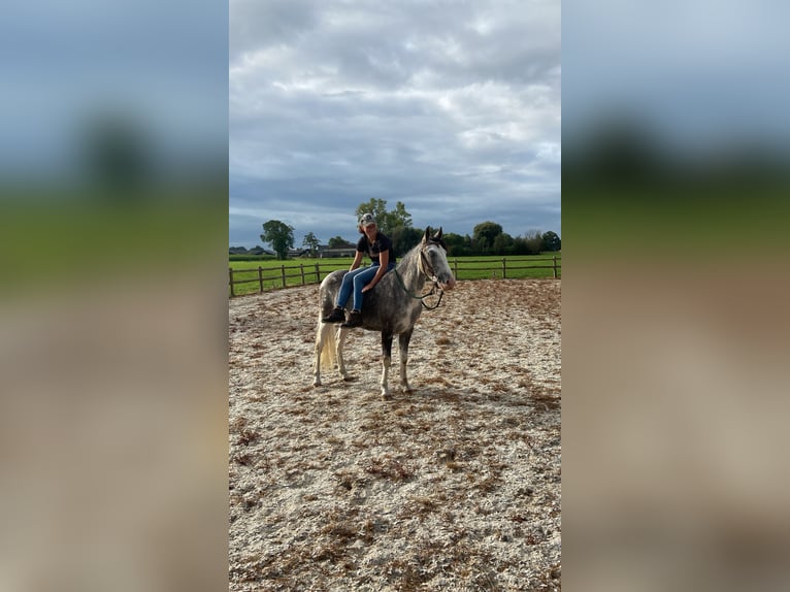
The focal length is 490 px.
Question: Work out how far the bridle is from the camera's viewpoint. A rough figure will do. Say it as you would aloud.
Answer: Four hundred eighty-five centimetres.

